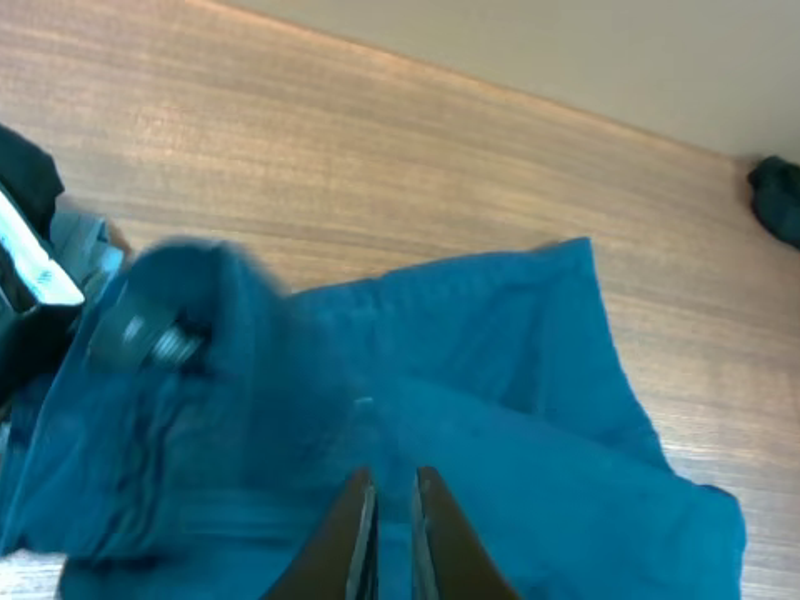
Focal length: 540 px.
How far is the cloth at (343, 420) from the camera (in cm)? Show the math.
Physical span ≈ 45.9 cm
Edge pixels: (12, 420), (647, 420)
Apparent span = 647 − 12 = 635 px
Distance = focal length × physical span / apparent span = 540 × 45.9 / 635 = 39.0 cm
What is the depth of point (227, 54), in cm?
48.0
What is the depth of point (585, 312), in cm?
48.6
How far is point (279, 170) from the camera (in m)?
0.450
